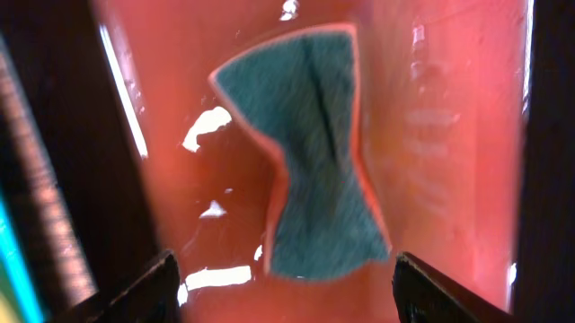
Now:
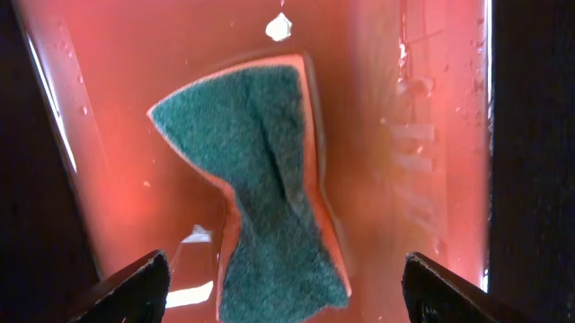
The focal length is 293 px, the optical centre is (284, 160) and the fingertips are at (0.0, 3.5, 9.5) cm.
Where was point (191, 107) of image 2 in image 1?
[255, 69]
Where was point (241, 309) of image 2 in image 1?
[293, 259]
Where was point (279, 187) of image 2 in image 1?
[330, 146]
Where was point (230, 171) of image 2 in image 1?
[286, 131]
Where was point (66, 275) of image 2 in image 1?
[127, 235]
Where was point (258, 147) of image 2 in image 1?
[314, 108]
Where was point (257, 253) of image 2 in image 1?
[310, 206]
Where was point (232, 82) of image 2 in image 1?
[293, 45]
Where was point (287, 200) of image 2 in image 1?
[337, 159]
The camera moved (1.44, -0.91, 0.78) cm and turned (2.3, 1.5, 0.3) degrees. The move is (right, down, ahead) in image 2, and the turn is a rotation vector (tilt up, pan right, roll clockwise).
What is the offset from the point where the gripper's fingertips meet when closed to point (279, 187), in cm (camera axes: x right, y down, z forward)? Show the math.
Match in image 1: (330, 146)
Lens distortion: small
With the camera's turn undone = (330, 146) rotated by (-2.3, -1.5, -0.3) degrees = (322, 158)
Disparity in x = 322 - 279 = 43 px
Pixels from centre = 322 - 284 = 38 px
Depth = (focal length * move right - pixels from centre * move ahead) / disparity = (293 * 1.44 - 38 * 0.78) / 43 = (421.92 - 29.64) / 43 = 392.28 / 43 = 9.1 cm
Right of the camera = (x - centre x) * depth / focal length = (279 - 284) * 9.1 / 293 = -0.2 cm
Down from the camera = (y - centre y) * depth / focal length = (187 - 160) * 9.1 / 293 = 0.8 cm
Offset = (right, down, depth) - fingertips = (-0.2, 0.8, 9.1) - (0.0, 3.5, 9.5) = (-0.2, -2.7, -0.4) cm
If I closed now, would that point be between the fingertips? no
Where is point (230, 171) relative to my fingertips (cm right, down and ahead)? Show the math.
Match in image 1: (286, 131)
Lens distortion: small
With the camera's turn undone = (286, 131) rotated by (-2.3, -1.5, -0.3) degrees = (278, 143)
Disparity in x = 278 - 230 = 48 px
Pixels from centre = 278 - 284 = -6 px
Depth = (focal length * move right - pixels from centre * move ahead) / disparity = (293 * 1.44 - (-6) * 0.78) / 48 = (421.92 - (-4.68)) / 48 = 426.6 / 48 = 8.9 cm
Right of the camera = (x - centre x) * depth / focal length = (230 - 284) * 8.9 / 293 = -1.6 cm
Down from the camera = (y - centre y) * depth / focal length = (171 - 160) * 8.9 / 293 = 0.3 cm
Offset = (right, down, depth) - fingertips = (-1.6, 0.3, 8.9) - (0.0, 3.5, 9.5) = (-1.6, -3.2, -0.6) cm
If I closed now, would that point be between the fingertips? no
